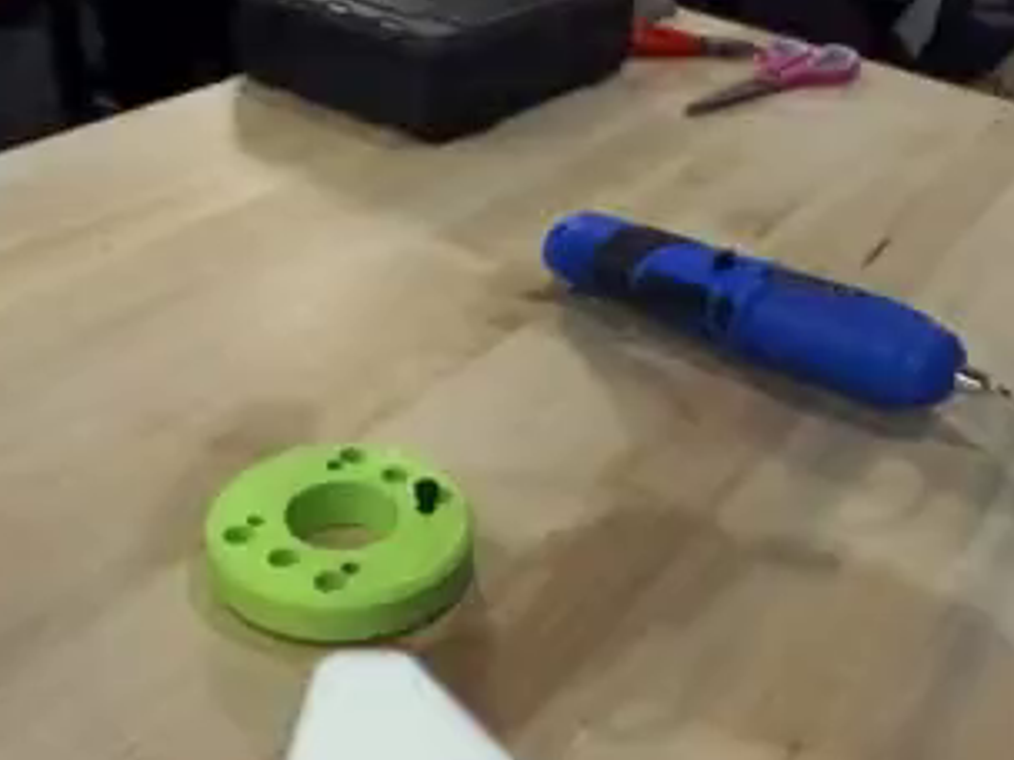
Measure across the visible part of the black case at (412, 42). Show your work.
True span ≈ 26.3 cm
Opposite edges: (241, 72), (628, 6)
Span in the image = √((628 − 241)² + (72 − 6)²) = 393 px
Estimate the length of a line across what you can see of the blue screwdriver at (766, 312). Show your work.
True span ≈ 4.4 cm
Opposite edges: (750, 364), (781, 269)
Span in the image = √((781 − 750)² + (364 − 269)²) = 100 px
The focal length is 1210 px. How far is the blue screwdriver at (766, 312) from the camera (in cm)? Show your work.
Depth = focal length × true span / span in the image = 1210 × 4.4 / 100 = 53.2 cm
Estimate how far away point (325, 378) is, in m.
0.512
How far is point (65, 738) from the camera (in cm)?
34.8
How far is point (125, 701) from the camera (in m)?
0.362
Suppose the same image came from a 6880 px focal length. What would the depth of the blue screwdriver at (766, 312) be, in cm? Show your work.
Depth = focal length × true span / span in the image = 6880 × 4.4 / 100 = 302.7 cm
